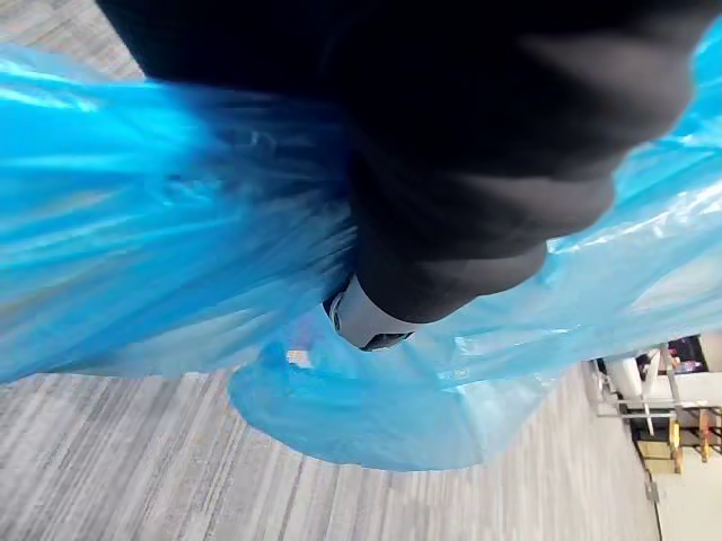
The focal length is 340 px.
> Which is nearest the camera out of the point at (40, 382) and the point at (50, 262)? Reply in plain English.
That would be the point at (50, 262).
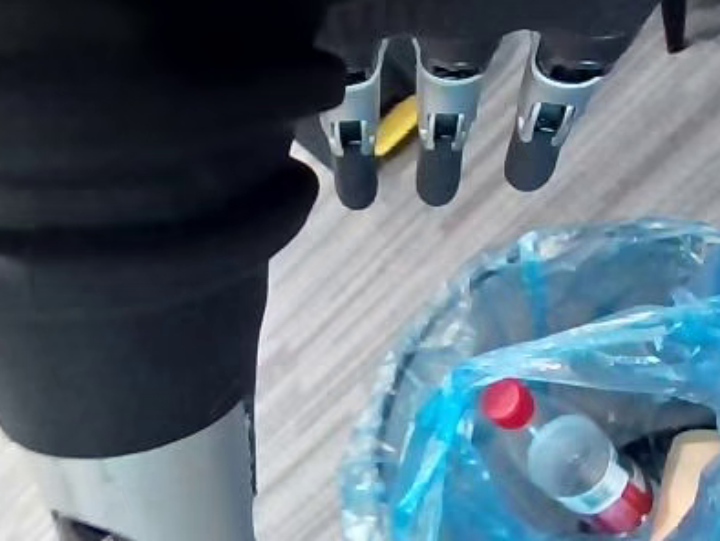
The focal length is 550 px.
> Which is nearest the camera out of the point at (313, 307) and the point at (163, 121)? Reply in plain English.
That would be the point at (163, 121).
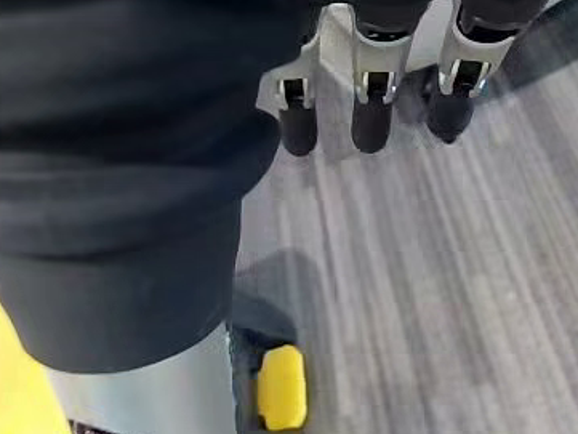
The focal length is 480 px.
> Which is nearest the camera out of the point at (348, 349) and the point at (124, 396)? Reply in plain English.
That would be the point at (124, 396).
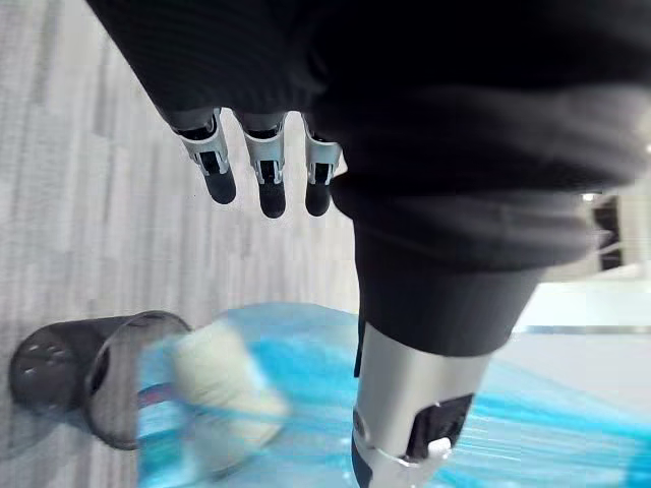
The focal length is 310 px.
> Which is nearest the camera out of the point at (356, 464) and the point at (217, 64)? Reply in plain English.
That would be the point at (217, 64).
